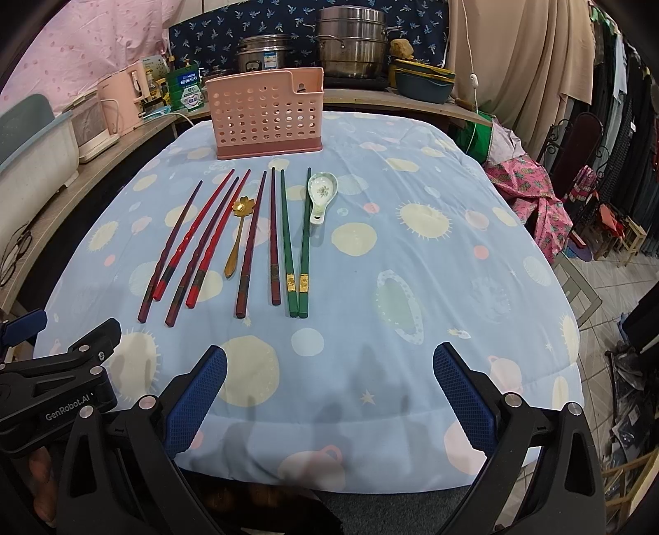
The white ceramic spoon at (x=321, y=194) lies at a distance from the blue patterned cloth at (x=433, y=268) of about 15.8 centimetres.
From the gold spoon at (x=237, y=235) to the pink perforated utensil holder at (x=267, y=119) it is 21.9 centimetres.
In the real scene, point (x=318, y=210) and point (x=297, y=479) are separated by 25.2 centimetres, point to point.
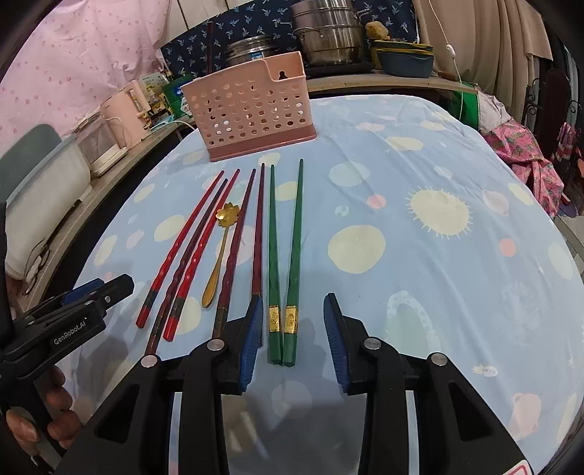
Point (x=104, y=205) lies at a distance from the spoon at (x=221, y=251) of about 52.7 centimetres.
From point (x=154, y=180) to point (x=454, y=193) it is 48.8 centimetres.
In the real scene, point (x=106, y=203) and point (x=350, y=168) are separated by 61.8 centimetres, point to point.
